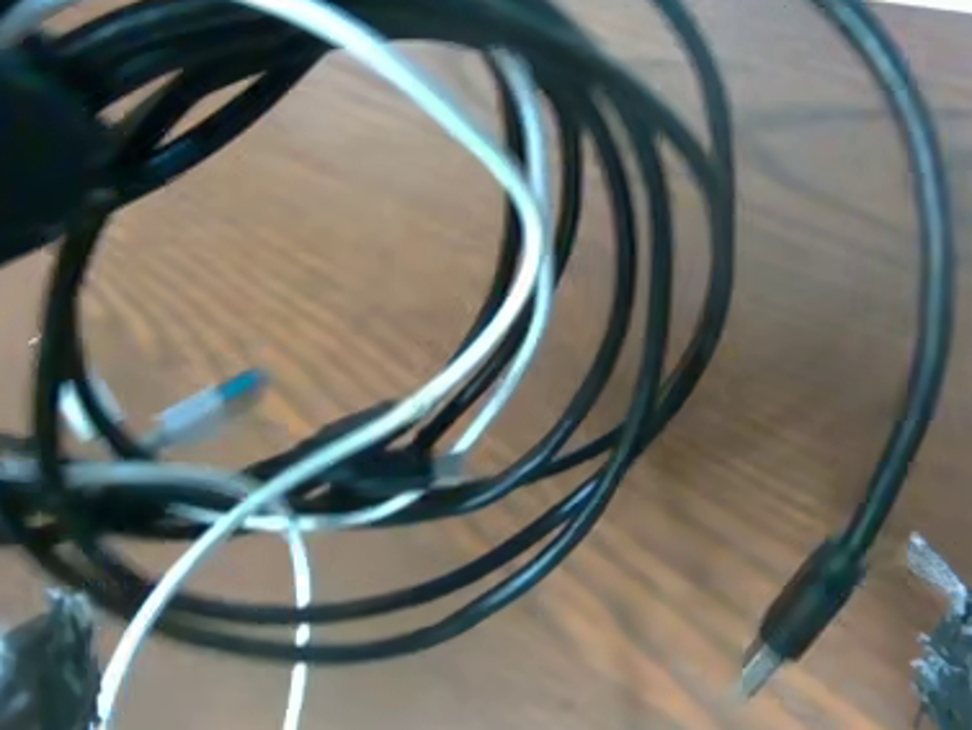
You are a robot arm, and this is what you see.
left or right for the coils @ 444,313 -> Left
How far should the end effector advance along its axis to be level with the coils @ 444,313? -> Approximately 307 mm
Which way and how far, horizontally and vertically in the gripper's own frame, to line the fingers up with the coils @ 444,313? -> Left by 22 mm and down by 64 mm
